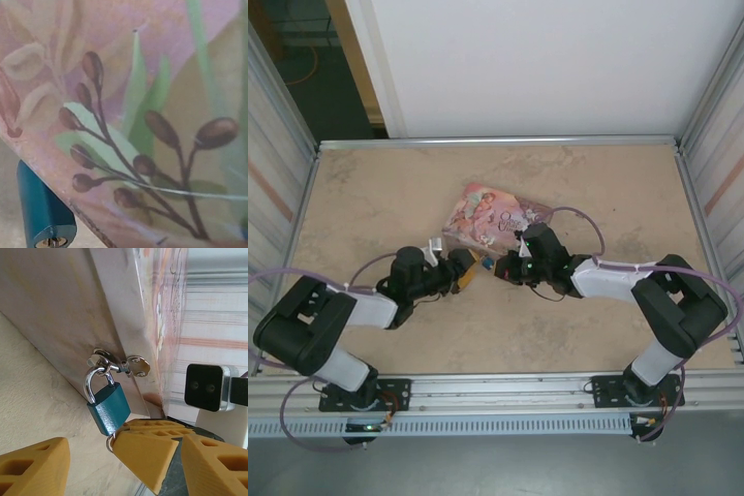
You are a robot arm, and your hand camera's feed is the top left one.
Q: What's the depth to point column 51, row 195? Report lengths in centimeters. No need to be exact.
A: I'd estimate 9 centimeters.
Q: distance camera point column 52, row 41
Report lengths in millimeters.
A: The depth is 69 millimeters.
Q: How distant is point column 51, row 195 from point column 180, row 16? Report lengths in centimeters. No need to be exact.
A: I get 5 centimeters.
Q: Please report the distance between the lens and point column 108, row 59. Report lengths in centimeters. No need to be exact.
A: Looks like 6 centimeters.
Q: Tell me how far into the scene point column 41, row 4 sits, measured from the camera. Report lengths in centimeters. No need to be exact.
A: Depth: 7 centimeters.
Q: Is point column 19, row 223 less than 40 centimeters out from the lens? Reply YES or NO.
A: YES
